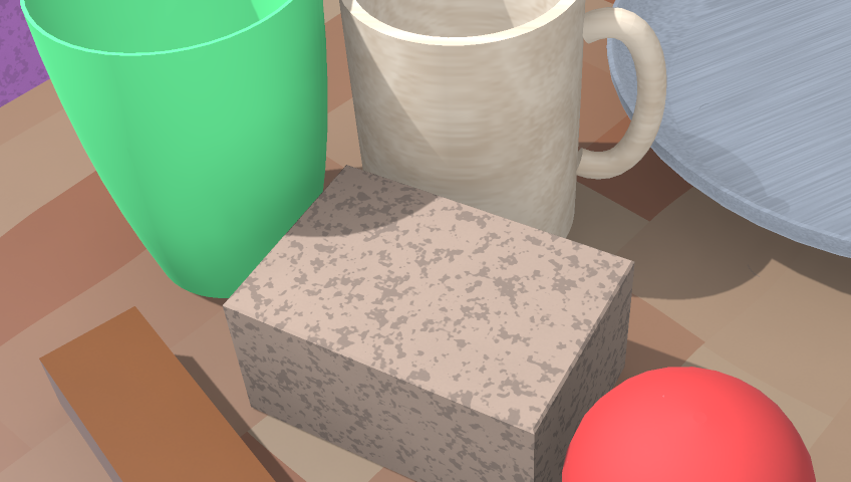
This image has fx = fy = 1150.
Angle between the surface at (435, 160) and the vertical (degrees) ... 0
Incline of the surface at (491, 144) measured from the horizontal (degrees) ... 90
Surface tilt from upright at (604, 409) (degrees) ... 40
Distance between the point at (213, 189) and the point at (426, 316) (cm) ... 8.2
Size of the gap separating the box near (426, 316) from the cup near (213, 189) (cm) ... 1.0
